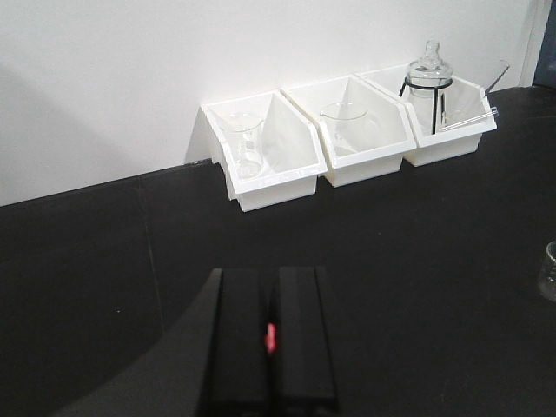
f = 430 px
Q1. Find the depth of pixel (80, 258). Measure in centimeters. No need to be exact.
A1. 62

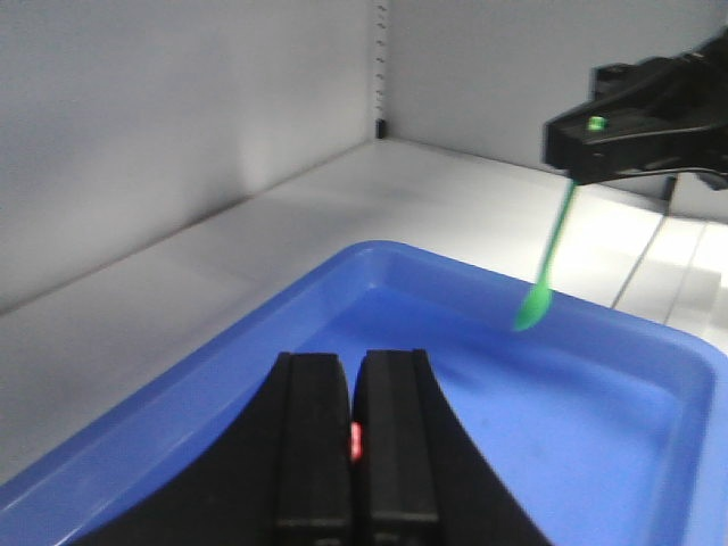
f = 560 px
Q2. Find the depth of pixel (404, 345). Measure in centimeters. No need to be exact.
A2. 37

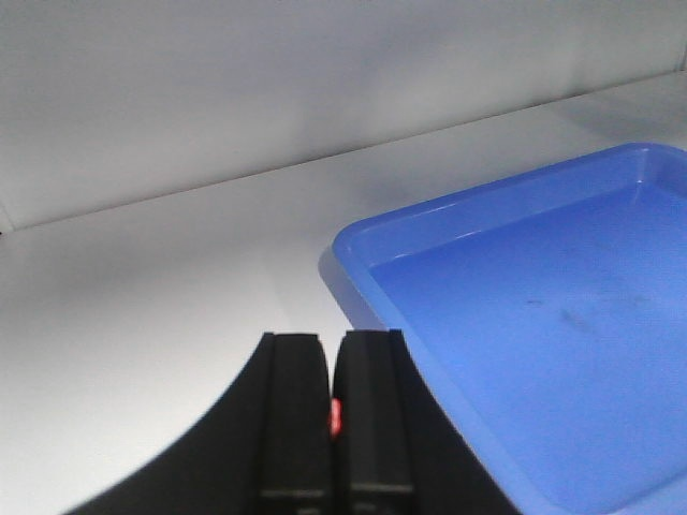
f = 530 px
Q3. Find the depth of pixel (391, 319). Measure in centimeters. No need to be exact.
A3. 31

